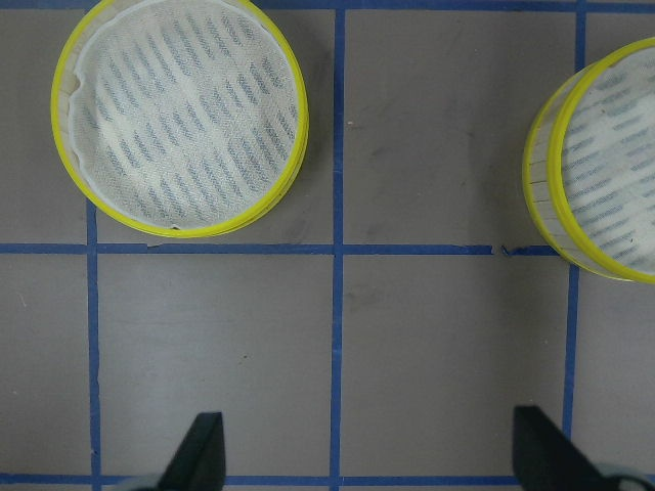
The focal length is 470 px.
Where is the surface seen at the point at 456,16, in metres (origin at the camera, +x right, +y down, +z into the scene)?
(0.119, -0.219, 0.457)

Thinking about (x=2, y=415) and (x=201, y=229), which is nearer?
(x=201, y=229)

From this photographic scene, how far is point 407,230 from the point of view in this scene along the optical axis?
0.47 m

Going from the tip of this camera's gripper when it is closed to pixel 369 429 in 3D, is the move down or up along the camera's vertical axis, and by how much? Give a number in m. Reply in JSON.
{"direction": "down", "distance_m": 0.130}

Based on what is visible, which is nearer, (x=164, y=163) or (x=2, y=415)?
(x=164, y=163)

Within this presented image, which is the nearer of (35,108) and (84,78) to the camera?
(84,78)

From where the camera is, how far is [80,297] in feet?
1.54

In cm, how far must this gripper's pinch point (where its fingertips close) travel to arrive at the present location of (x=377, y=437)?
35.3

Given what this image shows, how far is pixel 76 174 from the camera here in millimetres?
405

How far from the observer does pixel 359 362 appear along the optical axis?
477mm

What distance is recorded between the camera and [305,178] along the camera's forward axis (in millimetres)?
465

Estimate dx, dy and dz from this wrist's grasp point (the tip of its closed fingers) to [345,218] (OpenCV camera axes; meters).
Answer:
(0.001, -0.084, 0.308)

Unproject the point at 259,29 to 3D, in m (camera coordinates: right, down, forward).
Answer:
(-0.066, -0.190, 0.421)

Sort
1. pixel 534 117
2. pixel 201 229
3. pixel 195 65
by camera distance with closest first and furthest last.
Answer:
1. pixel 201 229
2. pixel 195 65
3. pixel 534 117

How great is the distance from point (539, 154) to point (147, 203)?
1.182ft

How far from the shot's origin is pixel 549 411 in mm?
482

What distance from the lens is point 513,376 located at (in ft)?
1.57

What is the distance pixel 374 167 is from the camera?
0.47 metres

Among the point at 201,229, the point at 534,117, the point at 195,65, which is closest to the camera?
the point at 201,229

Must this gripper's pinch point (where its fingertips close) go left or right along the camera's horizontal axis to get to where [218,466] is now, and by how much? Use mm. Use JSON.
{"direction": "left", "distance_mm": 44}

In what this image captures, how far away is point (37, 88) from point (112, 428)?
0.34m

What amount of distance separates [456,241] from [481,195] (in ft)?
0.17

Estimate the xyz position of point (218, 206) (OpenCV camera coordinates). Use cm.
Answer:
(-10.7, -3.4, 44.1)

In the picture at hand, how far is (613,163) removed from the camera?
44.4 centimetres

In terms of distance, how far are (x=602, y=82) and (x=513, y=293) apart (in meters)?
0.21

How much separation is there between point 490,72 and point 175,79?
30.0cm

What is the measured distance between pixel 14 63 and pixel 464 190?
0.46m
